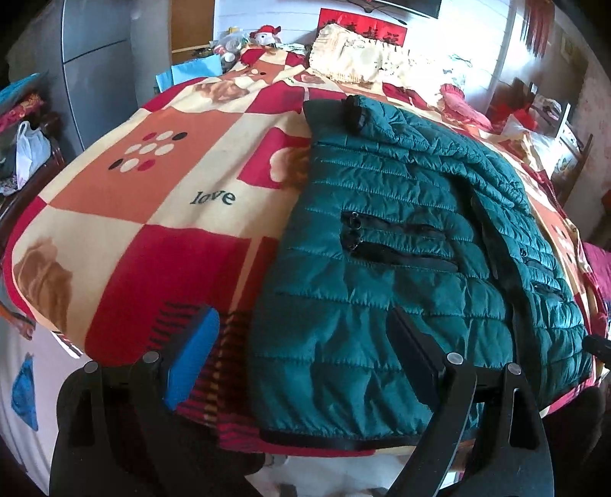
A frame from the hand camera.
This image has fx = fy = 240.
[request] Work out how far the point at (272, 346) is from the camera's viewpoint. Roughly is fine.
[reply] 5in
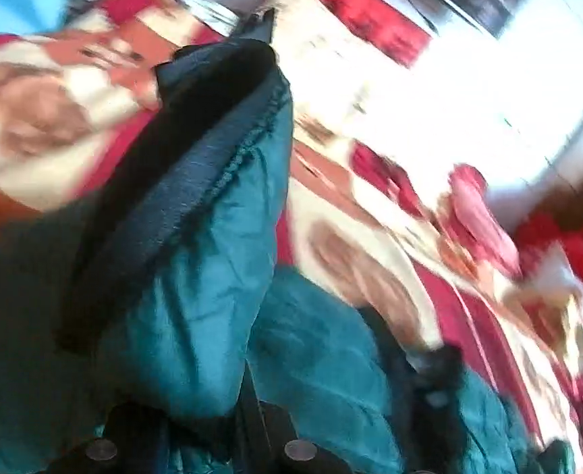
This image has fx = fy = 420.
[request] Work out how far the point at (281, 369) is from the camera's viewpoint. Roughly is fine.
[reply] 12in
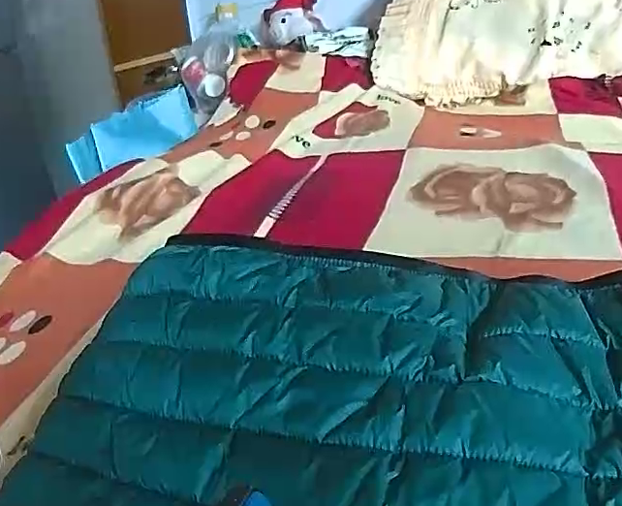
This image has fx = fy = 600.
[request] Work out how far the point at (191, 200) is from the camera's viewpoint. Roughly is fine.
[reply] 33in
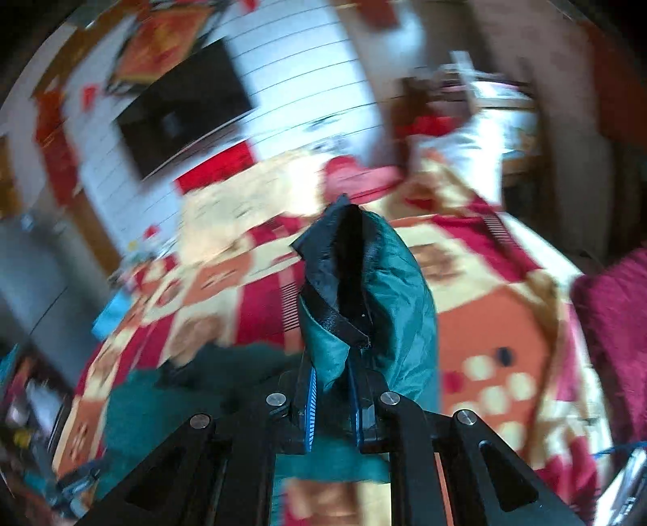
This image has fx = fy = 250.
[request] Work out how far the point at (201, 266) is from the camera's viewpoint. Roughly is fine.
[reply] 40in
